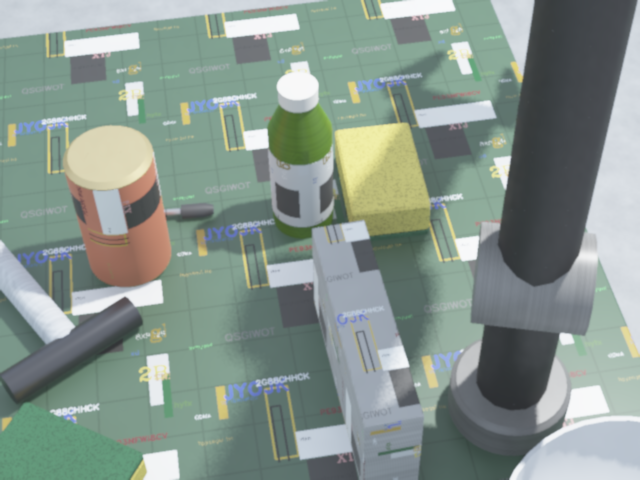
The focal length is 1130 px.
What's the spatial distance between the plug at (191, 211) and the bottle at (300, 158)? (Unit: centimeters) 12.8
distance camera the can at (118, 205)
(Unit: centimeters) 82.5
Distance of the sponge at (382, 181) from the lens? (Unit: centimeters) 92.3
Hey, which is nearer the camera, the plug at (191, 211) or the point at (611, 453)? point at (611, 453)
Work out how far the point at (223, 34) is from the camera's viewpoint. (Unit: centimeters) 110.4
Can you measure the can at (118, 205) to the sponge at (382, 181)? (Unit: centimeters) 22.2
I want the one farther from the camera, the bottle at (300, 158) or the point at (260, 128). point at (260, 128)
